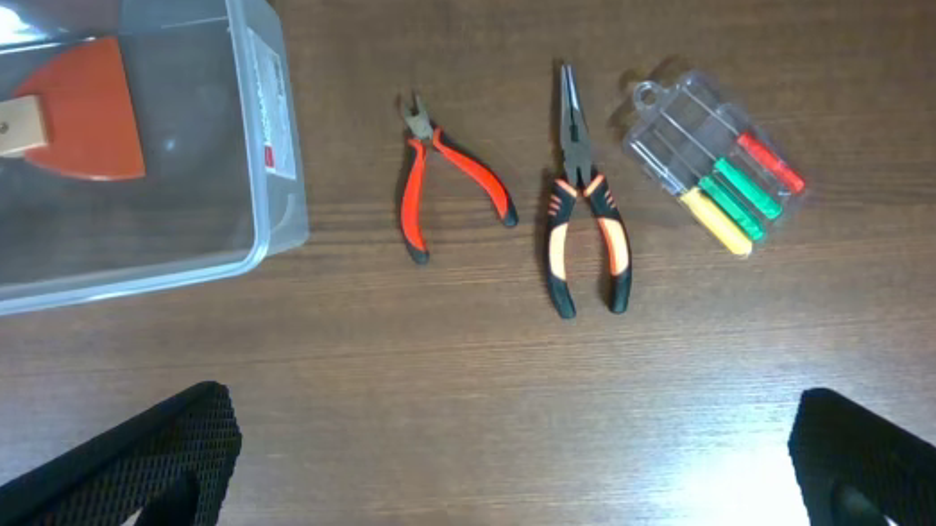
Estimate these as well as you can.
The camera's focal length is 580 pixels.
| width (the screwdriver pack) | 7.5 centimeters |
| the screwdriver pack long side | 13.5 centimeters |
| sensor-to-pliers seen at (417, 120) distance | 39.1 centimeters |
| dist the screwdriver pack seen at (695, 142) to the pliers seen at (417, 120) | 18.8 centimeters |
